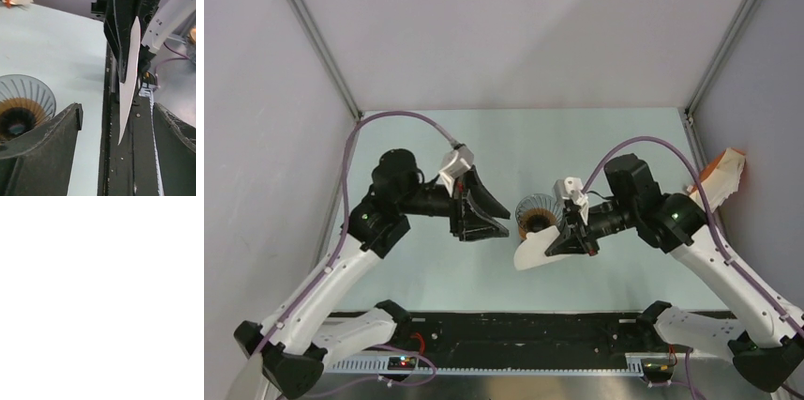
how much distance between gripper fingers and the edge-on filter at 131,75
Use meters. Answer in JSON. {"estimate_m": 0.100}
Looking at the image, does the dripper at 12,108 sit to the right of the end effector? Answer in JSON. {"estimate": false}
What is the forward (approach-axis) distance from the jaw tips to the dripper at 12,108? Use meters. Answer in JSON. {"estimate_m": 0.106}
